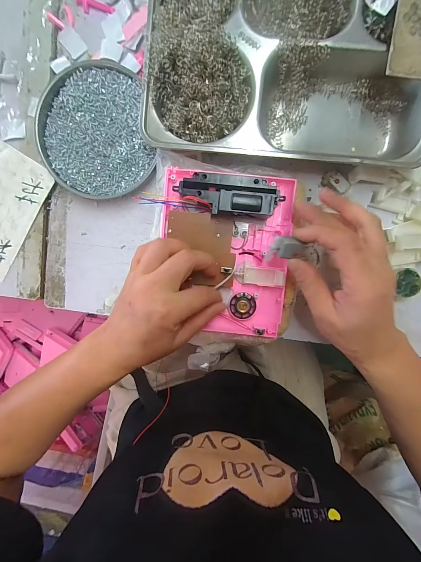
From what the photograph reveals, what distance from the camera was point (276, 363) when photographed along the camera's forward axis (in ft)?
1.296

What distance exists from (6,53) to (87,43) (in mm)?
89

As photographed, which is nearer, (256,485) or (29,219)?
(256,485)

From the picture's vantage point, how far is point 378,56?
26.2 centimetres

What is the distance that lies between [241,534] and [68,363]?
20.2 cm

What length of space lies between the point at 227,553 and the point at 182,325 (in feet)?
0.518

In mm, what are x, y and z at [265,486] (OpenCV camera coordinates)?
(40, 149, 188)

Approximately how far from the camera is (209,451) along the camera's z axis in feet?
0.732

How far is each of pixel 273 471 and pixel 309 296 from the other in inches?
5.67

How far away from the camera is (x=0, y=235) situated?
0.310 meters

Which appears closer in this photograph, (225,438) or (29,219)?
(225,438)

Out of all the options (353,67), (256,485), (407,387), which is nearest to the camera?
(256,485)

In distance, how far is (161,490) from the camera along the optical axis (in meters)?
0.187

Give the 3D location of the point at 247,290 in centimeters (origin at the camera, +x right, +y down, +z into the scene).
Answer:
(4.0, 1.0, 28.1)

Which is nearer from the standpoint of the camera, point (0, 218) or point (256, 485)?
point (256, 485)

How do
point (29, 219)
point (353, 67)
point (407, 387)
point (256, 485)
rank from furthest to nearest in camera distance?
1. point (29, 219)
2. point (353, 67)
3. point (407, 387)
4. point (256, 485)

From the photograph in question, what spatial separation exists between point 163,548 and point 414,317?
332mm

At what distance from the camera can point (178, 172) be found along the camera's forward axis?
0.263 m

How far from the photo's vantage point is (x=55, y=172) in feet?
0.935

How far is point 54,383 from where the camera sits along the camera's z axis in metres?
0.255

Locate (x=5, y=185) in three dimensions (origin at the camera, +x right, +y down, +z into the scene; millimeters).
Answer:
(-237, -111, 299)

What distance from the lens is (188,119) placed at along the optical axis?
10.02 inches

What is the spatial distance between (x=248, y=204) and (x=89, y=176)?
0.187 meters
